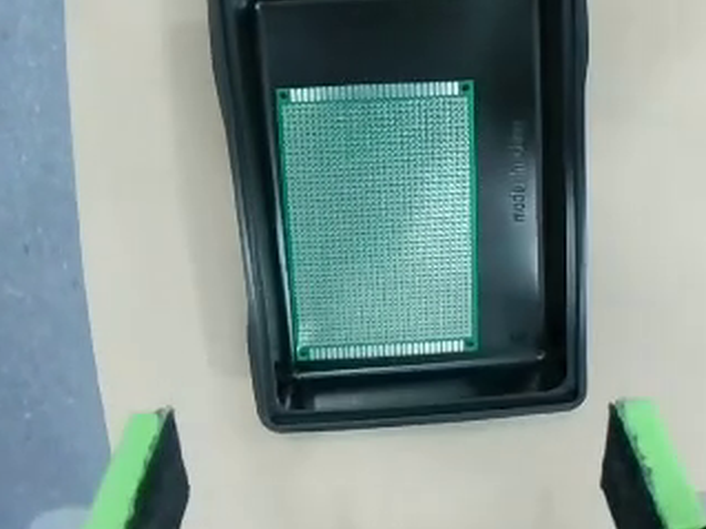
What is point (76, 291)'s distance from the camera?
1.274 metres

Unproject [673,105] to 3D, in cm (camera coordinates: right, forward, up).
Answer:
(13.7, 31.5, 6.6)

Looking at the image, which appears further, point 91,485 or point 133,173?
point 91,485

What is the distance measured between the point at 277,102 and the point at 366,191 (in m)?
0.051

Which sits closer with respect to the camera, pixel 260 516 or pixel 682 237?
pixel 682 237

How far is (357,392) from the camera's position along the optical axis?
0.341 metres

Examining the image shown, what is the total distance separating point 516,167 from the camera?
12.59 inches

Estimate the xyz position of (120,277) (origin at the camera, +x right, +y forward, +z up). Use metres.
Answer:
(-0.102, 0.340, -0.007)

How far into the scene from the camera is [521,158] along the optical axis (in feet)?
1.044

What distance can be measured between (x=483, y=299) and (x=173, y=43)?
0.168 metres

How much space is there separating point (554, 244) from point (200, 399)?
6.78 inches

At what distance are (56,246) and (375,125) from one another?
3.473ft

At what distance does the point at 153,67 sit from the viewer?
0.310 meters

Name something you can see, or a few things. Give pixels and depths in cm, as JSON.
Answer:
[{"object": "BCB", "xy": [377, 220], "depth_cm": 32.8}]

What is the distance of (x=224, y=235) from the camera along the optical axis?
334 mm

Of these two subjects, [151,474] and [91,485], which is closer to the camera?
[151,474]

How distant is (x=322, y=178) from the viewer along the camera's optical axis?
1.056 feet

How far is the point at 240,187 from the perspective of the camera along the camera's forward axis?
29.4 centimetres
